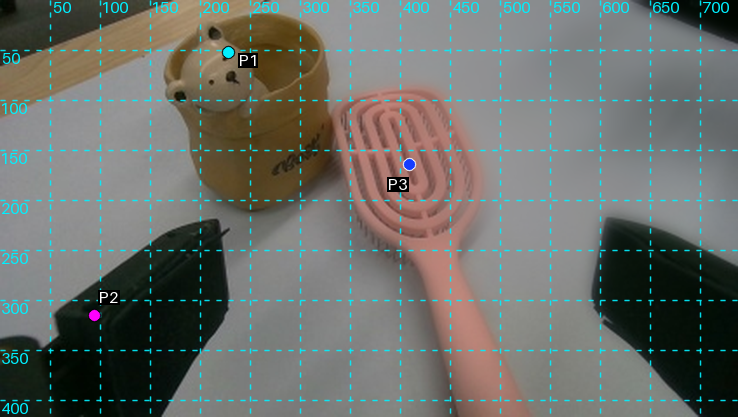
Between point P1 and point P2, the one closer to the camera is point P2.
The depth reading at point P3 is 8.3 inches.
